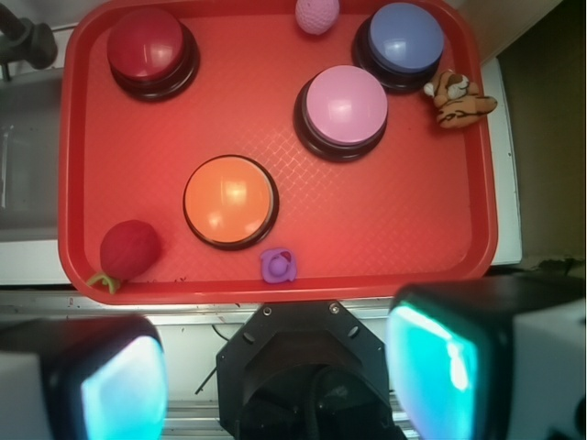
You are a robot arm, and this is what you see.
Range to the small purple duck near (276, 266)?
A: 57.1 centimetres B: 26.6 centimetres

B

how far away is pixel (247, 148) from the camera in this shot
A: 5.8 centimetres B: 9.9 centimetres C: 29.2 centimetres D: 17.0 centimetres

C

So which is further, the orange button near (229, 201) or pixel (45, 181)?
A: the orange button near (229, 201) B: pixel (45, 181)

B

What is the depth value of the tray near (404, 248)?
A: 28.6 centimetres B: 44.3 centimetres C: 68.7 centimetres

A

